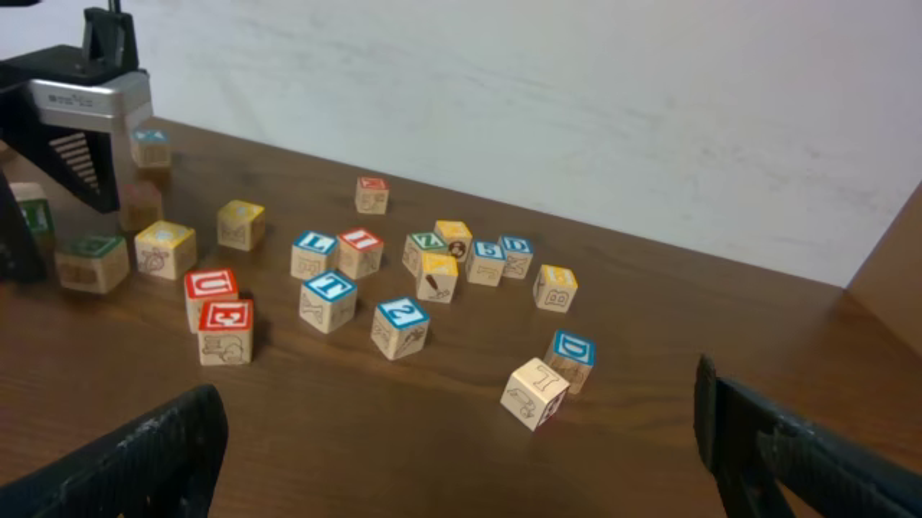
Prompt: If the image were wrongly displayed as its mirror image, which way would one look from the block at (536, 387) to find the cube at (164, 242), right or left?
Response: right

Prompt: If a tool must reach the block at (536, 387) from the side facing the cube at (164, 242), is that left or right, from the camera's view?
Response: left

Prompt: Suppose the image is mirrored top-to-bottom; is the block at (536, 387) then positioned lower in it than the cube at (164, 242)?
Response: no

